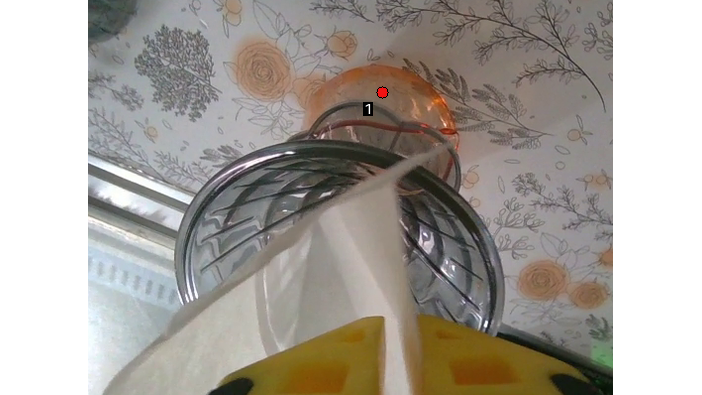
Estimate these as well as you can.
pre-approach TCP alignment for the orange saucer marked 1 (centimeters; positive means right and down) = [-0.8, -2.0]
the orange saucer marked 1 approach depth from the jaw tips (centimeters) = 18.5
